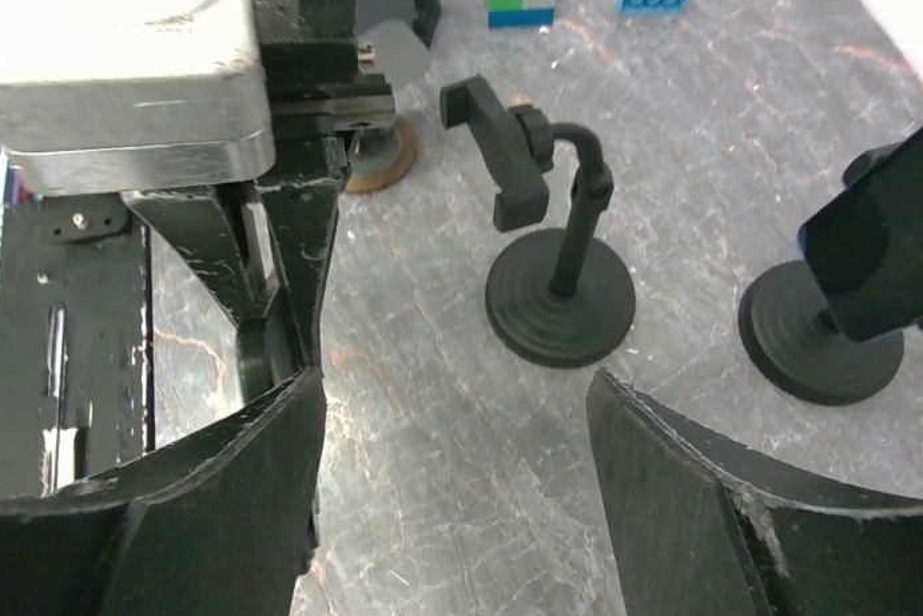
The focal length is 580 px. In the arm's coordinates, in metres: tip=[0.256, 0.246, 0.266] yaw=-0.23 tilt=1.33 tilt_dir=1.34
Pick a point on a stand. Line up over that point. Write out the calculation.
Stand: at (561, 298)
Where the gripper would land: (457, 504)
Gap right in the image ≈ 0.076 m
Gap up in the image ≈ 0.142 m
Image right, in the arm's axes = (cos(yaw), sin(yaw)) = (cos(-0.23), sin(-0.23)) = (0.974, -0.228)
Image up, in the arm's axes = (-sin(yaw), cos(yaw)) = (0.228, 0.974)
Move = gap right × image right + gap up × image up = 0.076 × (0.974, -0.228) + 0.142 × (0.228, 0.974) = (0.106, 0.121) m
New position = tip + move = (0.256, 0.246) + (0.106, 0.121) = (0.362, 0.367) m
Length of the move = √(0.106² + 0.121²) = 0.161 m
Lined up already (within 0.02 m)? 0.161 ≥ 0.02, so no
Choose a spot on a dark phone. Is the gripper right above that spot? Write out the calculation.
Dark phone: at (915, 245)
Where the gripper would land: (457, 504)
Gap right in the image ≈ 0.199 m
Gap up in the image ≈ 0.085 m
Image right, in the arm's axes = (cos(yaw), sin(yaw)) = (cos(-0.23), sin(-0.23)) = (0.974, -0.228)
Image up, in the arm's axes = (-sin(yaw), cos(yaw)) = (0.228, 0.974)
Move = gap right × image right + gap up × image up = 0.199 × (0.974, -0.228) + 0.085 × (0.228, 0.974) = (0.213, 0.037) m
New position = tip + move = (0.256, 0.246) + (0.213, 0.037) = (0.469, 0.283) m
Length of the move = √(0.213² + 0.037²) = 0.216 m
Lined up (within 0.02 m)? 0.216 ≥ 0.02, so no
